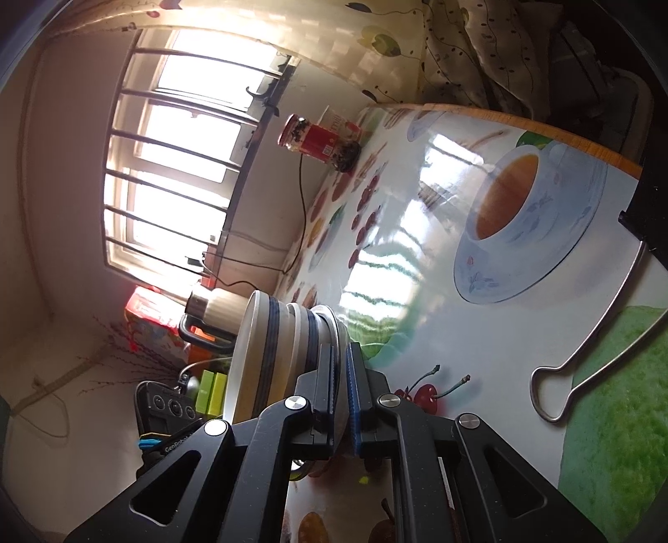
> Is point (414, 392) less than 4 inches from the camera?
no
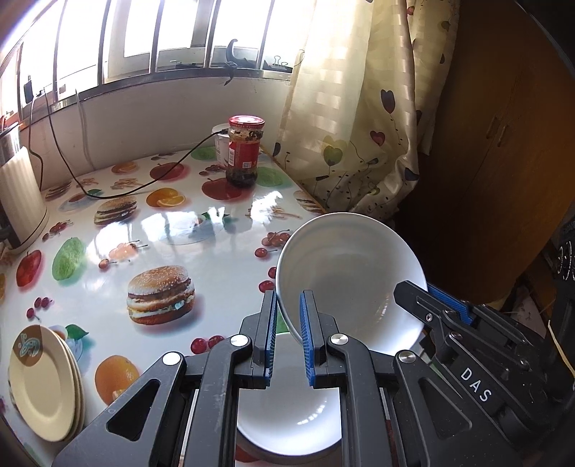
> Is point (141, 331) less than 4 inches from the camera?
no
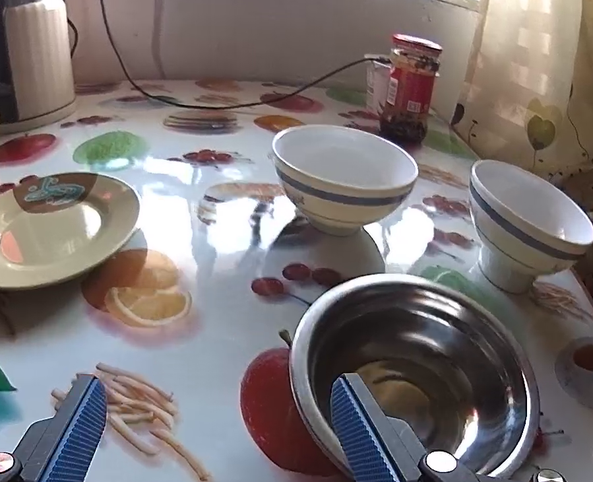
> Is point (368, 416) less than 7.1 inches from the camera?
yes
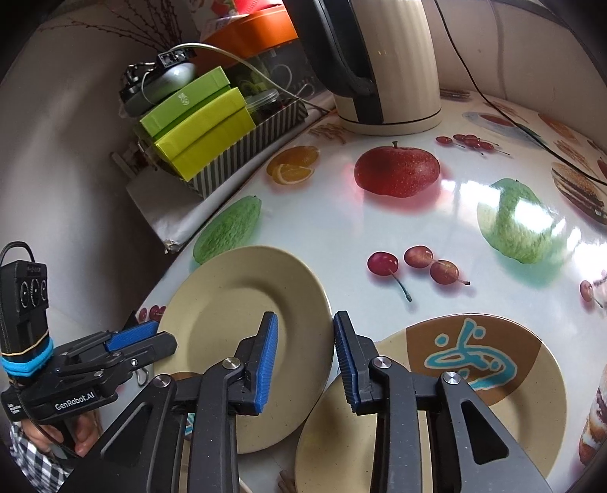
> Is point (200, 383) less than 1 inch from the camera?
no
